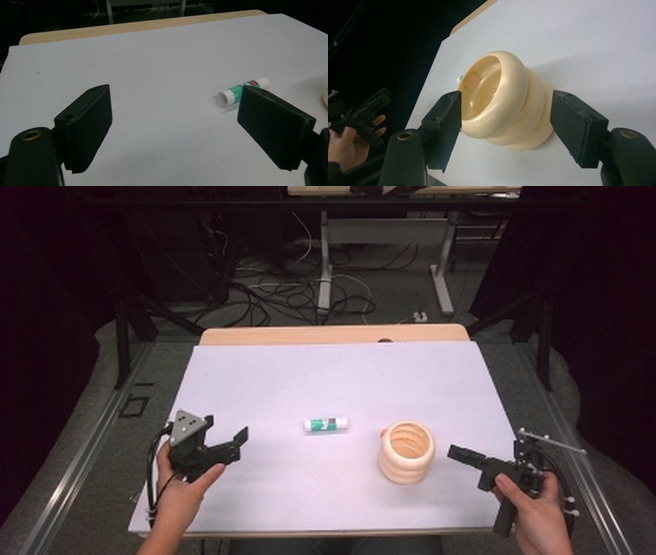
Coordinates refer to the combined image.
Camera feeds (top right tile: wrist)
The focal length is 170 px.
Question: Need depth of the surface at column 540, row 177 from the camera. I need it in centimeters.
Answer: ~19.3 cm

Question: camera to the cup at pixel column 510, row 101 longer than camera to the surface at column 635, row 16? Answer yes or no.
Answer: no

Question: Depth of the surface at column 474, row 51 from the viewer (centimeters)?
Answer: ~46.5 cm

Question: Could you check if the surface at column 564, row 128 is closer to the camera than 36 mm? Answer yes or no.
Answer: no

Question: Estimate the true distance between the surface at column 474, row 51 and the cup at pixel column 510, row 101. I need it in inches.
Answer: ~13.5 in

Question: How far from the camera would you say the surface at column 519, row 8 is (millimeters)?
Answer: ~383 mm

